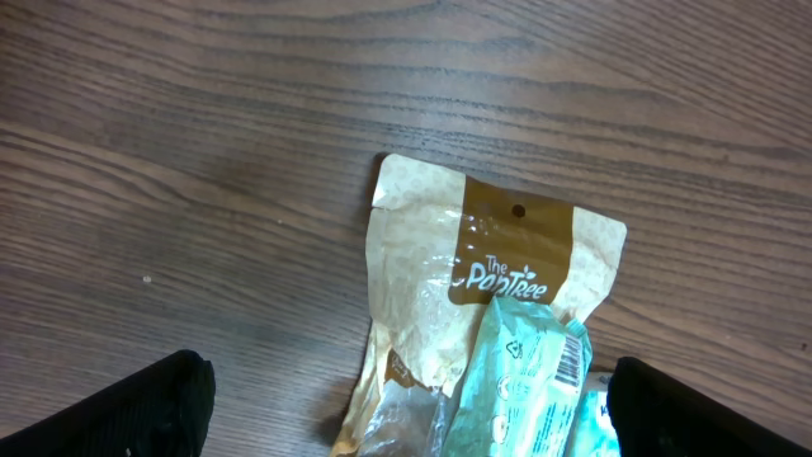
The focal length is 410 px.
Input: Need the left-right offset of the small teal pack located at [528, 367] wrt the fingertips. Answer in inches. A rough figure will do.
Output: Right: 2 inches
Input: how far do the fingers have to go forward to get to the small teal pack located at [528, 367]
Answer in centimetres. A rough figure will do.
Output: 8 centimetres
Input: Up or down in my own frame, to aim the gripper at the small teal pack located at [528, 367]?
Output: Down
